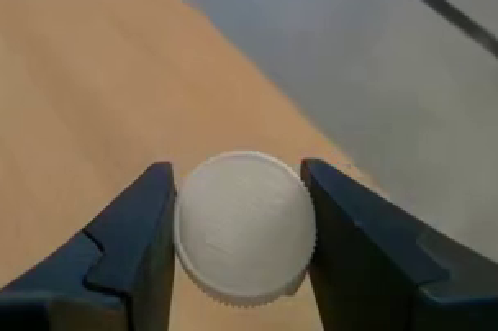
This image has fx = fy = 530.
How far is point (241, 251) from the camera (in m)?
0.088
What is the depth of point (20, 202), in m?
0.189
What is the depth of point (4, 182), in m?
0.193
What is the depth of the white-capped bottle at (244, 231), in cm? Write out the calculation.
True span ≈ 2.6 cm
Edge pixels: (244, 151), (244, 307)
Span in the image = 307 − 151 = 156 px
Distance = focal length × true span / span in the image = 530 × 2.6 / 156 = 8.8 cm
